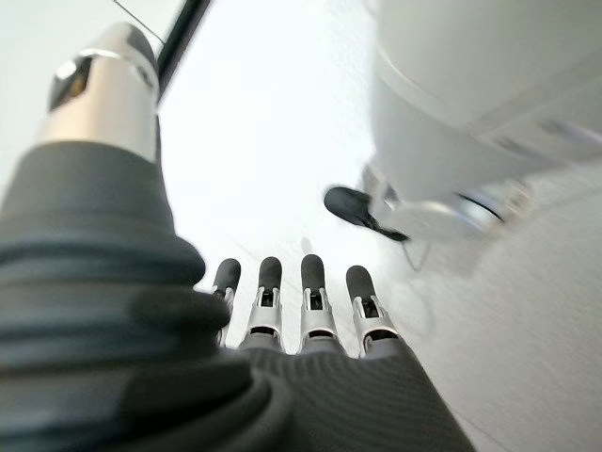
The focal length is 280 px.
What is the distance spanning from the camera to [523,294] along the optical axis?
0.550 m

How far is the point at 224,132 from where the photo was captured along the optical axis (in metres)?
0.703

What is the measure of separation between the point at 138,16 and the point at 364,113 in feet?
1.643

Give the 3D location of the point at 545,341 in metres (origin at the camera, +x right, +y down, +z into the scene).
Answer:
(0.539, 0.224, 0.541)

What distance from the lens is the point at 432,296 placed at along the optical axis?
0.592 metres

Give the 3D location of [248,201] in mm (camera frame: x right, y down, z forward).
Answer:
(-67, -71, 697)

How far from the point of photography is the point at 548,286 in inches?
21.18

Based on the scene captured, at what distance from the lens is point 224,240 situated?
0.723m

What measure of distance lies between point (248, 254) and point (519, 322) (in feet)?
1.952

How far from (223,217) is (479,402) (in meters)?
0.702

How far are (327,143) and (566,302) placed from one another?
0.576m

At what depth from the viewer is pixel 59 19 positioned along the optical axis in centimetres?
45.1

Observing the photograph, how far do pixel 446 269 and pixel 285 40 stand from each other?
0.628 m

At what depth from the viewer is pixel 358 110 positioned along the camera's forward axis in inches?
23.98

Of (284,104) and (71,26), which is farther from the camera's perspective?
(284,104)

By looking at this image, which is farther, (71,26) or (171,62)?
(171,62)

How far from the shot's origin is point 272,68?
65.9 centimetres

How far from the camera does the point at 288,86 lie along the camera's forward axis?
0.651 metres

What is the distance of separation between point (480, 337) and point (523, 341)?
0.079 meters

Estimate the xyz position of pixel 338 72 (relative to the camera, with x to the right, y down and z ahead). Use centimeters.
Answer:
(13.9, -34.7, 61.6)

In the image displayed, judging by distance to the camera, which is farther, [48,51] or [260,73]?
[260,73]
